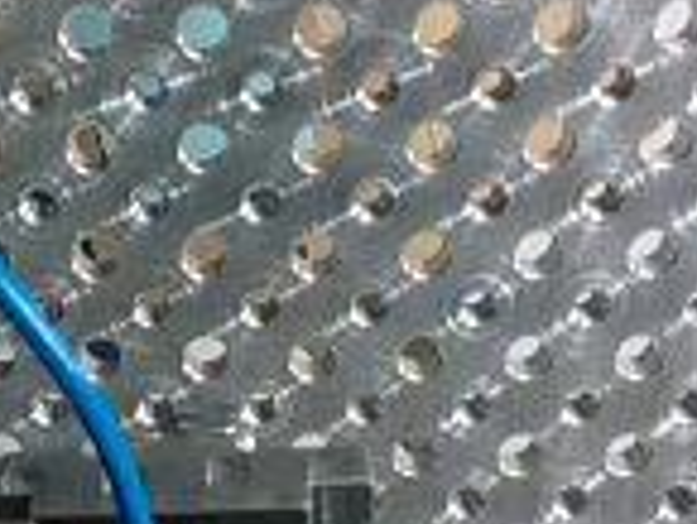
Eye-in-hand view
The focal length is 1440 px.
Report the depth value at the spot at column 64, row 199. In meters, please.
About 0.259 meters.
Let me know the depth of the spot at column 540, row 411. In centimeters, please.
About 27.9 centimeters.
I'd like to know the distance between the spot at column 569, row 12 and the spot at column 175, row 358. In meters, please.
About 0.092 meters.
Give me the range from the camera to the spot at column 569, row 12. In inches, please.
About 10.1 inches.
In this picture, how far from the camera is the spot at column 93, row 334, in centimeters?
About 26.7 centimeters.
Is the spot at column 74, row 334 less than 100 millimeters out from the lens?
No.
